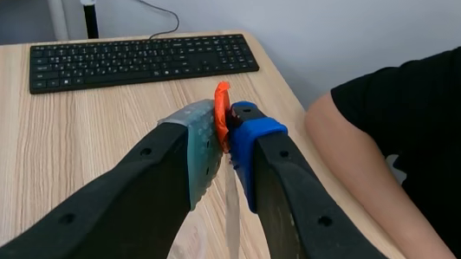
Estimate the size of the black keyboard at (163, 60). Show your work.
Real size ≈ 40.6 cm
Opposite edges: (30, 70), (252, 55)
Apparent size = sqrt((252 - 30)^2 + (70 - 55)^2) = 223 px
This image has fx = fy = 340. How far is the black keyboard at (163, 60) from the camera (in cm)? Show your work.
Depth = focal length * real size / apparent size = 340 * 40.6 / 223 = 61.9 cm
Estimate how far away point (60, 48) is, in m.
0.615
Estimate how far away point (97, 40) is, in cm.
65.7
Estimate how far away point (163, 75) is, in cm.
62.8
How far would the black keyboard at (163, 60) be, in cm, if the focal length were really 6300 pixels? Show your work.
Depth = focal length * real size / apparent size = 6300 * 40.6 / 223 = 1147.0 cm
